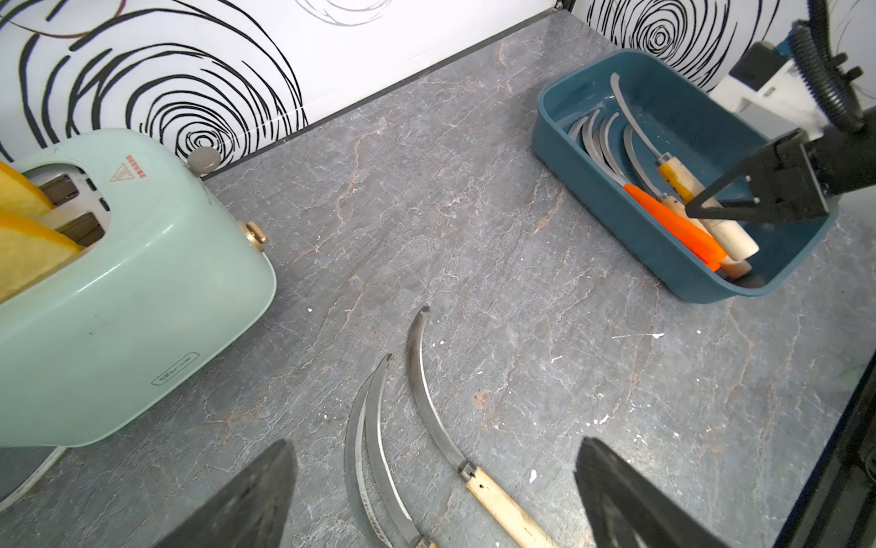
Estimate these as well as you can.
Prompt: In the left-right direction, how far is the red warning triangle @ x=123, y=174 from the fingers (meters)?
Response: left by 0.221

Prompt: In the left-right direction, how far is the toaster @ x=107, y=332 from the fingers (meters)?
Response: left by 0.226

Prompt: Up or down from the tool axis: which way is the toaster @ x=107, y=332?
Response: down

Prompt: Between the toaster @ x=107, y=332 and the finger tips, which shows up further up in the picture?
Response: the toaster @ x=107, y=332

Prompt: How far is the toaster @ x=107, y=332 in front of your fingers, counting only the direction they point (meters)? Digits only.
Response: 0.110

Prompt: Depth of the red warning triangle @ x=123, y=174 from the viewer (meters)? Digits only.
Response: 0.217

